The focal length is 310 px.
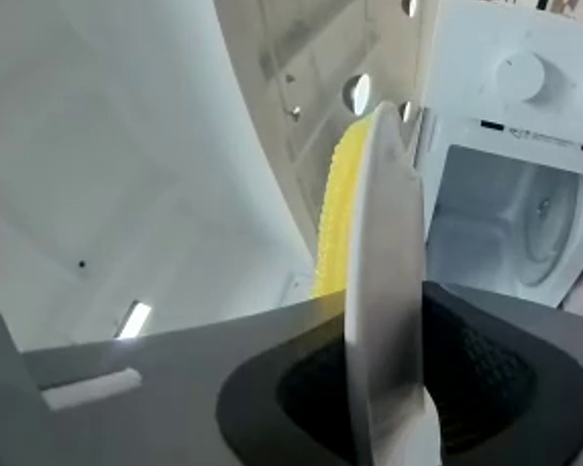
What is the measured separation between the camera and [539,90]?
150 millimetres

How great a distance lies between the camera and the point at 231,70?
60.83 inches

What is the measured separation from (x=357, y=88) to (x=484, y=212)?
2.805 m

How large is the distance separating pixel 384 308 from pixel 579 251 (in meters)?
0.353

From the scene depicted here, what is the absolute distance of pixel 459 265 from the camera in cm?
50.0

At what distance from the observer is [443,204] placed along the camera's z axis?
0.584m

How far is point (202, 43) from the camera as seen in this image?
1.469 m

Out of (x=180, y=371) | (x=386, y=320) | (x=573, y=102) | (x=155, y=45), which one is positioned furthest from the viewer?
(x=155, y=45)

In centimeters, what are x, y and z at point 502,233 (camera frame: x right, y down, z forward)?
(41.2, 2.5, 53.3)

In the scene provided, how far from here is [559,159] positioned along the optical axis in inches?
8.36

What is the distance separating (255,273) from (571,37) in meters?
3.635

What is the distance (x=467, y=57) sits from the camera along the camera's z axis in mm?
172

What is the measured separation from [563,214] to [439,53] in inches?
12.13

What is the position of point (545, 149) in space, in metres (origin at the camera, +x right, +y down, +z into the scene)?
(0.231, -0.065, 0.213)

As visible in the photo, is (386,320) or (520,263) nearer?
(386,320)

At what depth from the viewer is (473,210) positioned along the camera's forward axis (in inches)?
22.30

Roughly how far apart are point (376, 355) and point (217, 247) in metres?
3.779

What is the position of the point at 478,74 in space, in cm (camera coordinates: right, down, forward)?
(13.4, -11.4, 17.7)

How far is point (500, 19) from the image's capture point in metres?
0.140

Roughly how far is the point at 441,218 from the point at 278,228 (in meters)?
2.636

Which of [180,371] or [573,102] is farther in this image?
[573,102]

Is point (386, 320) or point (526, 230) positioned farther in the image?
point (526, 230)

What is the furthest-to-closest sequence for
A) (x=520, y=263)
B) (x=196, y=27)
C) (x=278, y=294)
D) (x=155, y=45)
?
(x=278, y=294)
(x=155, y=45)
(x=196, y=27)
(x=520, y=263)
